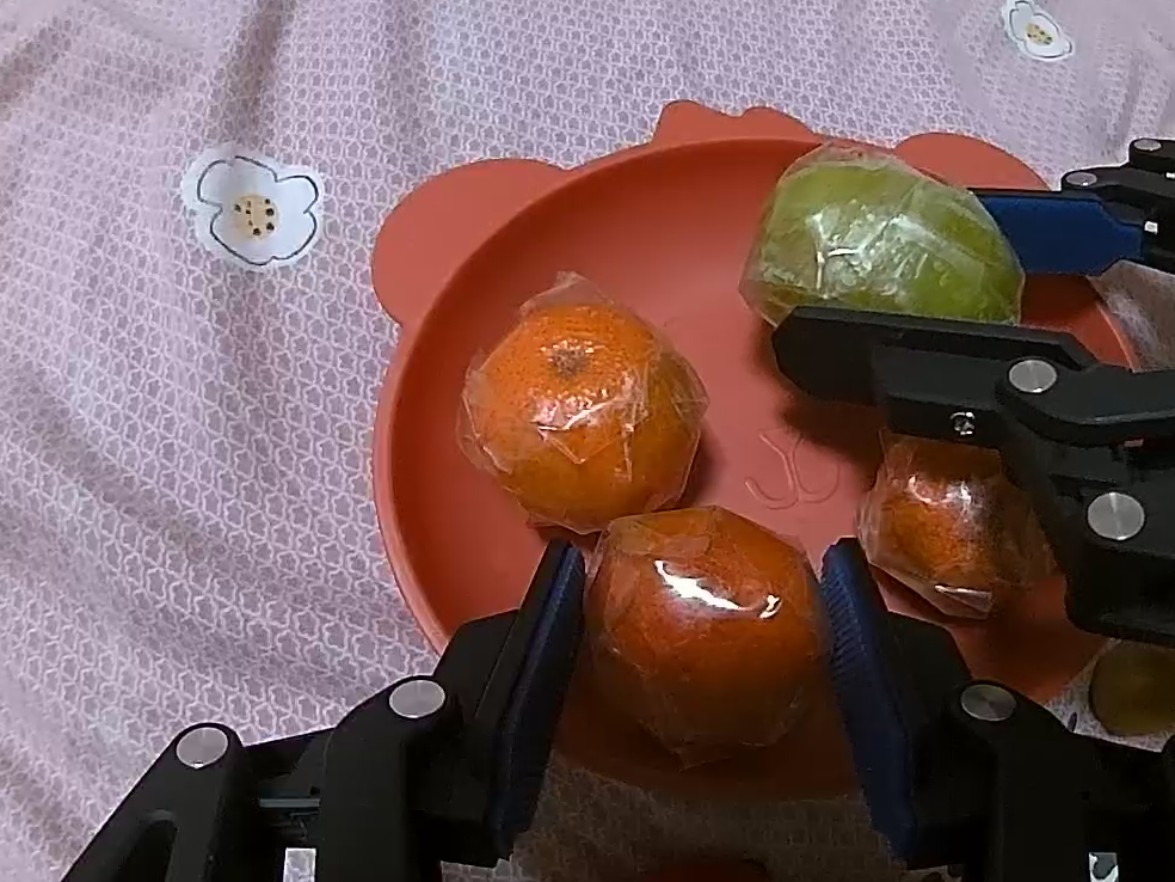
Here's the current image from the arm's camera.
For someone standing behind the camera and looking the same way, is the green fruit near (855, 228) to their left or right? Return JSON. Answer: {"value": "right"}
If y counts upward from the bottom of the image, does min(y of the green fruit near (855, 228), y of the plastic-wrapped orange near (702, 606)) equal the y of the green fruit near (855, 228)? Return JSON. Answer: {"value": "no"}
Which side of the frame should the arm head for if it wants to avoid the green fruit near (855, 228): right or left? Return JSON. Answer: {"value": "left"}
